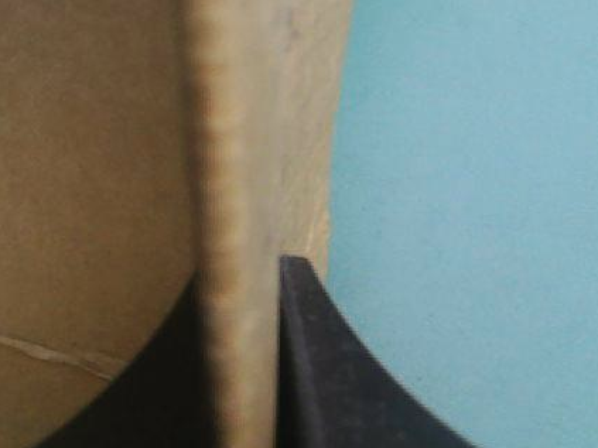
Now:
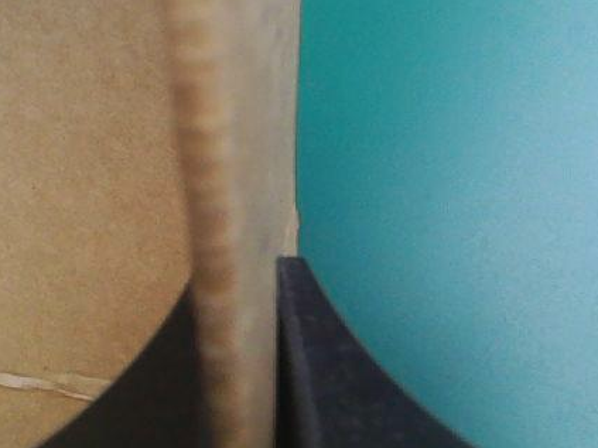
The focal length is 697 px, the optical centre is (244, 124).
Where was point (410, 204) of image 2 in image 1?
[377, 215]
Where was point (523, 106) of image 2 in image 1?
[491, 116]
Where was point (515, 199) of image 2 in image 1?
[485, 216]
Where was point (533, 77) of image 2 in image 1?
[500, 85]
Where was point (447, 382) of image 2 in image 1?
hidden
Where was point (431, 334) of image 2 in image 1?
[403, 360]
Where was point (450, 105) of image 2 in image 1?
[416, 108]
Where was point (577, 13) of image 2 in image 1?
[542, 22]
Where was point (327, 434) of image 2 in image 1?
on the gripper
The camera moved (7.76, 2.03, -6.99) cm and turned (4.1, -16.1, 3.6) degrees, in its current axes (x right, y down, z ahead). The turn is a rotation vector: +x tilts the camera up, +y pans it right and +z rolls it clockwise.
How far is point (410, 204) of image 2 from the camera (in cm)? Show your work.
Same point in image 1: (377, 215)
Lens distortion: small
Corrected for the turn = (377, 215) rotated by (-4.1, 16.1, -3.6) degrees = (609, 263)
Parallax in x = 609 - 410 = 199 px
Pixels from centre = 609 - 244 = 365 px
Depth = (focal length × move right - pixels from centre × move ahead) / parallax = (697 × 7.76 - 365 × (-6.99)) / 199 = (5408.72 - (-2551.35)) / 199 = 7960.07 / 199 = 40.0 cm
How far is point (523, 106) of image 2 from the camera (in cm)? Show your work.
Same point in image 1: (491, 116)
Lens distortion: small
Corrected for the turn = (491, 116) rotated by (-4.1, 16.1, -3.6) degrees = (744, 144)
Parallax in x = 744 - 523 = 221 px
Pixels from centre = 744 - 244 = 500 px
Depth = (focal length × move right - pixels from centre × move ahead) / parallax = (697 × 7.76 - 500 × (-6.99)) / 221 = (5408.72 - (-3495)) / 221 = 8903.72 / 221 = 40.3 cm
